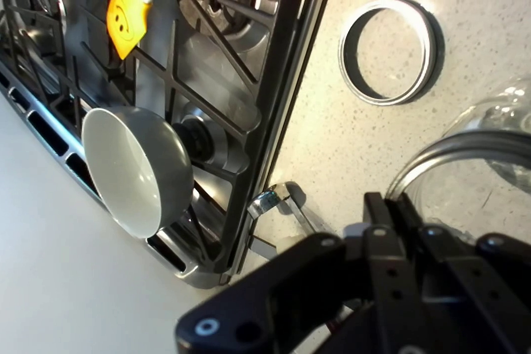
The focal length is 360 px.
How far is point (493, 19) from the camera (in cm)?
26.6
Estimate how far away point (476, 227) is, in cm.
31.2
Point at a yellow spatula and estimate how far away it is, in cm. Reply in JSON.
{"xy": [127, 15], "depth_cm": 43.9}
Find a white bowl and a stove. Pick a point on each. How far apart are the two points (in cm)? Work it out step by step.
White bowl: at (135, 188), depth ~ 54.0 cm
Stove: at (213, 68), depth ~ 50.7 cm
Difference in the image plane ~ 20.8 cm
Depth difference = 54.0 - 50.7 = 3.3 cm
Straight-line distance = sqrt(difference in the image plane**2 + depth difference**2) = sqrt(20.8**2 + 3.3**2) = 21.1 cm
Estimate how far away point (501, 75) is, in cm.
27.7
